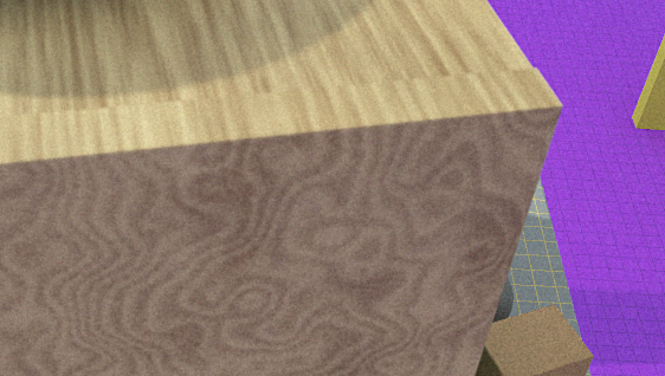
What depth does the camera see the point at (249, 198) at? Round it.
Answer: 22 cm.
What depth does the camera see the box at (529, 364) at? Round it.
Answer: 64 cm.
What depth does the camera see the point at (524, 368) at? Round it.
Answer: 64 cm.
What depth does the camera see the point at (128, 267) at? Round it.
Answer: 23 cm.
What depth does the camera see the point at (357, 140) at? Round it.
Answer: 22 cm.
What depth does the camera see the point at (528, 163) at? Round it.
Answer: 24 cm.
Nearer to camera: the point at (587, 362), or the point at (95, 12)?
Answer: The point at (95, 12).
